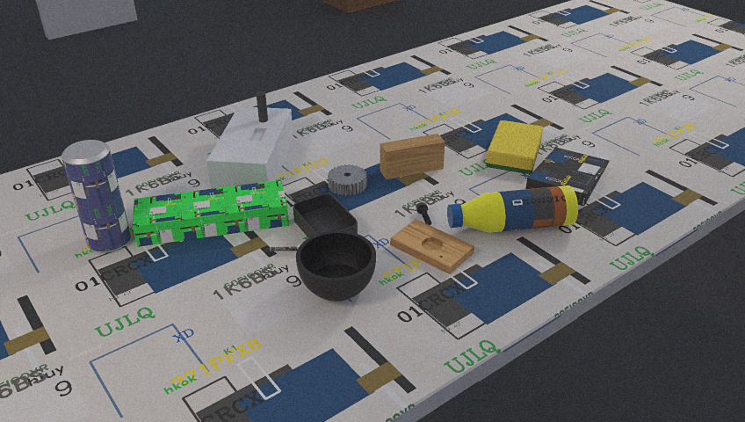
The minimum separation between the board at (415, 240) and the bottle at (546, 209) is 10mm.
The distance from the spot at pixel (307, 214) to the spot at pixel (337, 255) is 116mm.
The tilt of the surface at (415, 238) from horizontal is 0 degrees.
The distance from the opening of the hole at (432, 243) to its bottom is 6mm.
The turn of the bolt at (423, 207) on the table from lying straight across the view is 79 degrees.
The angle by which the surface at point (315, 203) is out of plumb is 0 degrees.
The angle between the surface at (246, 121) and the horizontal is 0 degrees.
